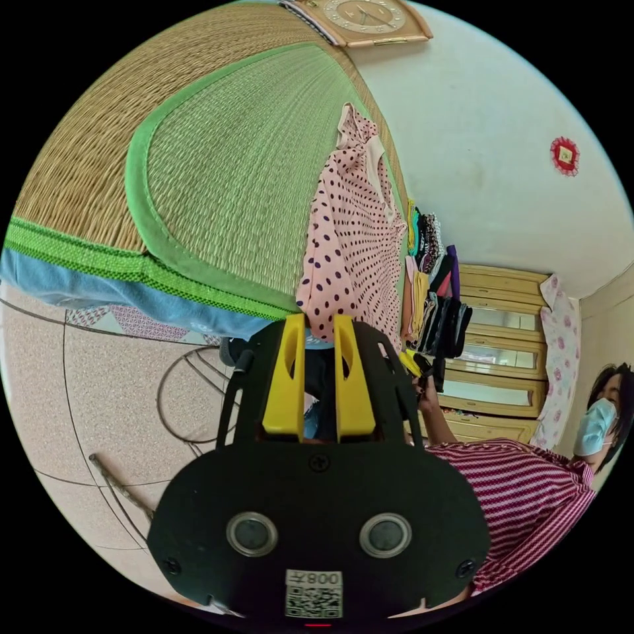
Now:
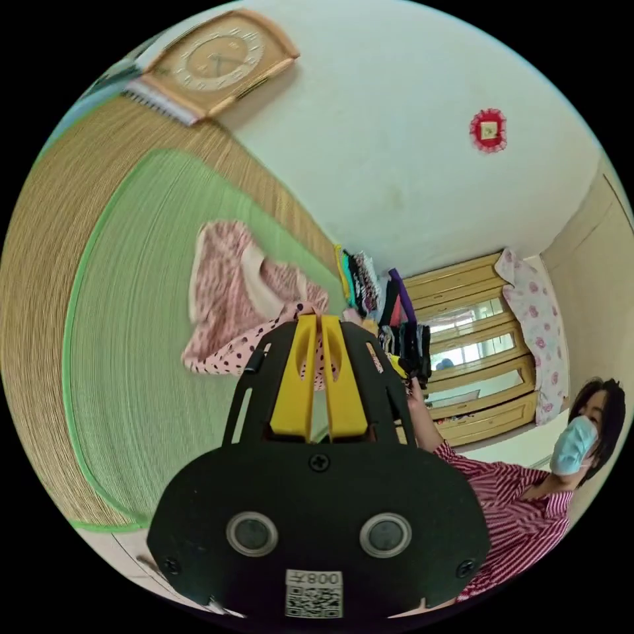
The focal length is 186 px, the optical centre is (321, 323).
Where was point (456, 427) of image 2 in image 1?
[458, 423]
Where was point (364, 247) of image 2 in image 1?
[436, 210]
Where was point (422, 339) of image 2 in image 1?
[463, 318]
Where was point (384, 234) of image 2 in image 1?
[456, 207]
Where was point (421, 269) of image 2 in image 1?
[475, 259]
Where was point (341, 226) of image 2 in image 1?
[421, 183]
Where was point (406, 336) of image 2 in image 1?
[449, 309]
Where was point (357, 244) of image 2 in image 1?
[430, 205]
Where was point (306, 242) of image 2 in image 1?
[395, 178]
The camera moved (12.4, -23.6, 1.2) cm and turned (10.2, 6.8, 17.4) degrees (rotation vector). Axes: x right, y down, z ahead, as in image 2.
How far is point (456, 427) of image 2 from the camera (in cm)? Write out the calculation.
In image 1: (458, 423)
Lens distortion: too large to triangulate
Depth: about 140.7 cm
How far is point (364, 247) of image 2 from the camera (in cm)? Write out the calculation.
In image 1: (436, 210)
Lens distortion: too large to triangulate
Depth: about 132.1 cm
